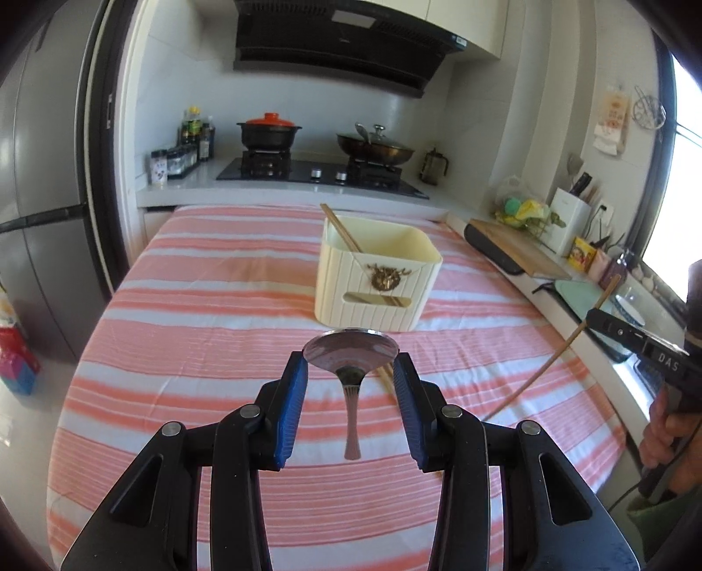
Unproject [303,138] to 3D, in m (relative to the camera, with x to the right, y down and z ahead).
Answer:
(-0.215, -0.725, 1.133)

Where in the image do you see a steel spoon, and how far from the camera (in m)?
(351, 352), 0.114 m

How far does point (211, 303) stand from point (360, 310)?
0.737 feet

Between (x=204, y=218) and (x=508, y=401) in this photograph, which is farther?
(x=204, y=218)

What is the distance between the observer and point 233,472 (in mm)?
51

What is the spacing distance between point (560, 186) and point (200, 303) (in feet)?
4.170

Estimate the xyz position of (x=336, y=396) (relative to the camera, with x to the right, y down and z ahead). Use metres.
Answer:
(-0.014, 0.122, 0.297)

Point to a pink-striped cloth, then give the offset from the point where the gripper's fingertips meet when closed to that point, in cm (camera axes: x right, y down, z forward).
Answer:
(210,308), offset (-20.5, -0.9, 23.6)

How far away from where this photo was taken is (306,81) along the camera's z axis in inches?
37.88

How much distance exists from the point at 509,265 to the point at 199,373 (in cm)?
70.3

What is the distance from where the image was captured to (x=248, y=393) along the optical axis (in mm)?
274

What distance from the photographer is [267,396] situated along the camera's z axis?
0.277 feet

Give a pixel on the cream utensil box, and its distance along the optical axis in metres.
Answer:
[377,275], 0.341 metres

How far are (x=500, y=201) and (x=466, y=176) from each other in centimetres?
21.8

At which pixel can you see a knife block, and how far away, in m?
(568, 220), 0.757 m

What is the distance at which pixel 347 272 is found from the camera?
1.107 ft

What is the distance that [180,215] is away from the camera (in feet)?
1.992

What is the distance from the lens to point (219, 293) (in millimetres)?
395

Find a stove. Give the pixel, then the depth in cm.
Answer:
[320, 174], 85.1 cm

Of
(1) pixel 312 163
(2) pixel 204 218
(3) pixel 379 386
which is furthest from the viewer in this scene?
(1) pixel 312 163

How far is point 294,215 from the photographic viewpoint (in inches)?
27.97
